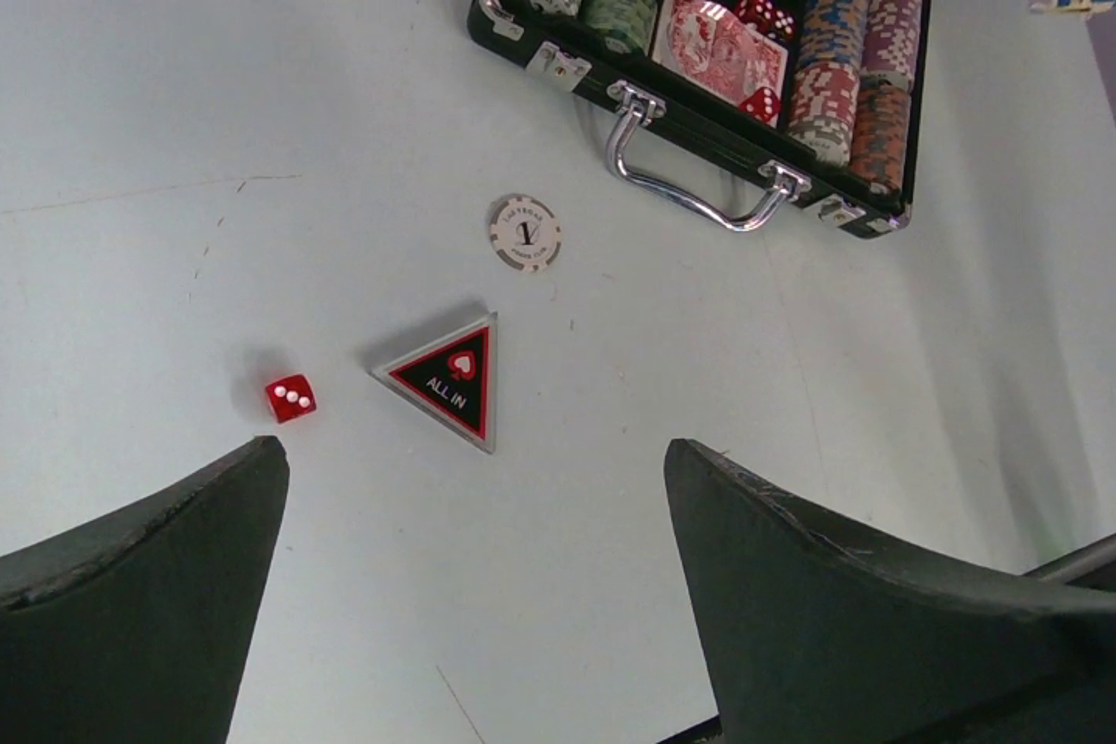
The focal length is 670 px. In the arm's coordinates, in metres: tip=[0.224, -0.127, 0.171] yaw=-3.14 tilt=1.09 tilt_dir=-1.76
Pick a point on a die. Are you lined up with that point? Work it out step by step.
Die: pixel (290, 399)
Spot straight below the gripper: (346, 473)
Error right in the picture ≈ -0.028 m
Error up in the picture ≈ 0.031 m
Picture right, in the arm's axes = (cos(yaw), sin(yaw)) = (cos(-3.14), sin(-3.14)) = (-1.000, -0.002)
Picture up, in the arm's axes = (-sin(yaw), cos(yaw)) = (0.002, -1.000)
Move = error right * picture right + error up * picture up = -0.028 * (-1.000, -0.002) + 0.031 * (0.002, -1.000) = (0.028, -0.031) m
Goal = tip + move = (0.224, -0.127) + (0.028, -0.031) = (0.252, -0.158) m
Length of the move = sqrt(0.028^2 + (-0.031)^2) = 0.042 m
Lined up (within 0.02 m)? 0.042 >= 0.02, so no
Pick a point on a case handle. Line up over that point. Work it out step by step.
Case handle: pixel (642, 107)
Spot straight below the gripper: (346, 473)
Error right in the picture ≈ 0.143 m
Error up in the picture ≈ 0.194 m
Picture right, in the arm's axes = (cos(yaw), sin(yaw)) = (cos(-3.14), sin(-3.14)) = (-1.000, -0.002)
Picture up, in the arm's axes = (-sin(yaw), cos(yaw)) = (0.002, -1.000)
Move = error right * picture right + error up * picture up = 0.143 * (-1.000, -0.002) + 0.194 * (0.002, -1.000) = (-0.143, -0.194) m
Goal = tip + move = (0.224, -0.127) + (-0.143, -0.194) = (0.081, -0.321) m
Length of the move = sqrt((-0.143)^2 + (-0.194)^2) = 0.241 m
Already lined up (within 0.02 m)? 0.241 >= 0.02, so no
